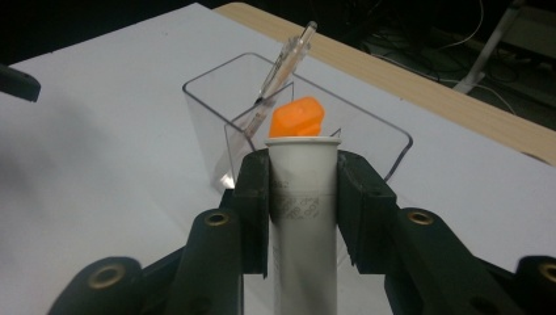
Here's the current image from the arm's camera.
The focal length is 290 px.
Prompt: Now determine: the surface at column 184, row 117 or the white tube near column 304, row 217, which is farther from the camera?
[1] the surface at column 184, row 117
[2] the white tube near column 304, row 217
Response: [1] the surface at column 184, row 117

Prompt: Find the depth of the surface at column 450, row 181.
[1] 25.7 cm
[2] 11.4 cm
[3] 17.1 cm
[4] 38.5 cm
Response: [1] 25.7 cm

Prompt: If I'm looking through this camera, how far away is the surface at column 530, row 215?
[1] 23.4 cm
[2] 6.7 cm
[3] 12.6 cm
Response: [1] 23.4 cm

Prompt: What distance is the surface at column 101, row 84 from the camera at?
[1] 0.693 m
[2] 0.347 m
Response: [2] 0.347 m

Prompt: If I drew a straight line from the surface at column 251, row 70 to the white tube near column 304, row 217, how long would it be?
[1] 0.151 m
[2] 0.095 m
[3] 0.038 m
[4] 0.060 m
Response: [1] 0.151 m

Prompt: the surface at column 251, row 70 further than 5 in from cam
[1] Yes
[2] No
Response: [1] Yes

